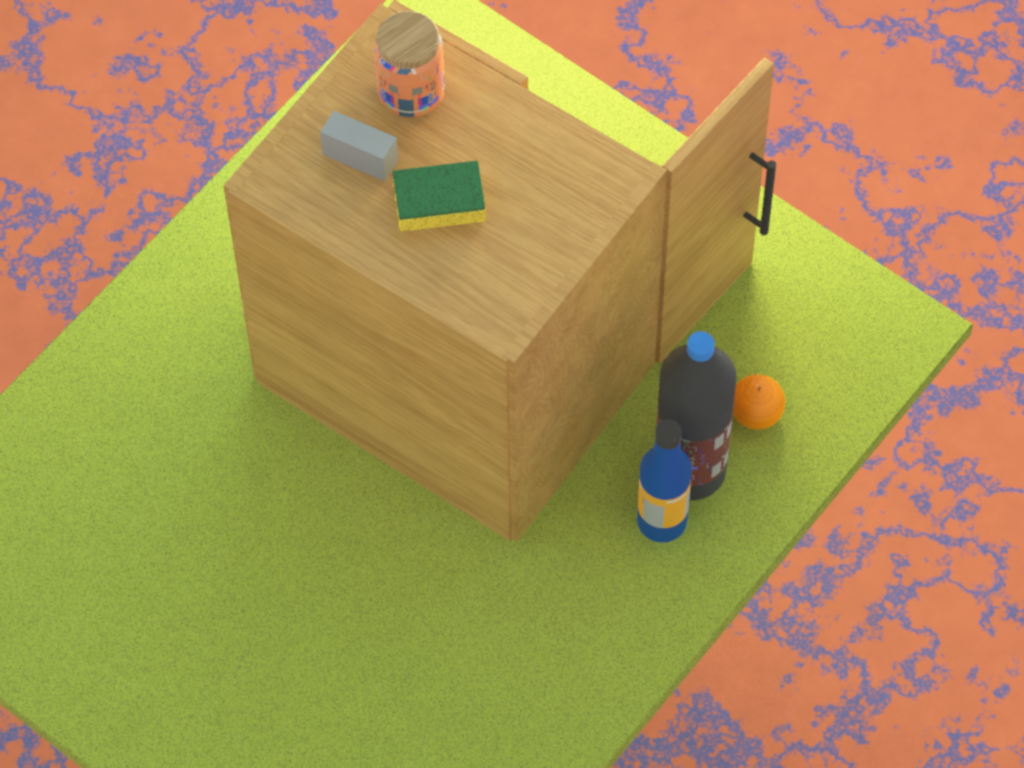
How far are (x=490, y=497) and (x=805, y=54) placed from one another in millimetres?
1585

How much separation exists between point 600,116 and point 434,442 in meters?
0.594

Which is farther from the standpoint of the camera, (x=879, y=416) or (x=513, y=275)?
(x=879, y=416)

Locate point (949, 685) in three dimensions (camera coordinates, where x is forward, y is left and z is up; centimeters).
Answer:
(473.3, -62.4, -43.0)

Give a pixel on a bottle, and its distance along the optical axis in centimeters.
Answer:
(700, 408), 377.4 centimeters

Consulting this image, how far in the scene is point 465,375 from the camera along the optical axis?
3.657m

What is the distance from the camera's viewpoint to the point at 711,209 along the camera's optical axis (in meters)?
3.870

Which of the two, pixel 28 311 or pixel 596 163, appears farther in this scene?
pixel 28 311

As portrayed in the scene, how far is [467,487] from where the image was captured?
12.818 ft

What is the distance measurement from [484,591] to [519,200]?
0.523 metres

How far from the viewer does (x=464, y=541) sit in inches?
155.77

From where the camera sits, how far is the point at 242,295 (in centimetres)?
388.3

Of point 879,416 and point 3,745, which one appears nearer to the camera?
point 879,416

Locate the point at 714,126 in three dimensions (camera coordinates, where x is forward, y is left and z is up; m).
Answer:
(3.702, -0.226, 0.288)

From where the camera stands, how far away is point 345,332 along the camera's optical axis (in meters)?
3.770

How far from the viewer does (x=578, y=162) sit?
3.681 metres

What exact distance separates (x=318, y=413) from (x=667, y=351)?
434 millimetres

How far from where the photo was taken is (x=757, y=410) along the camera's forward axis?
13.047 ft

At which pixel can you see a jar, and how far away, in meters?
[409, 64], 3.616 meters
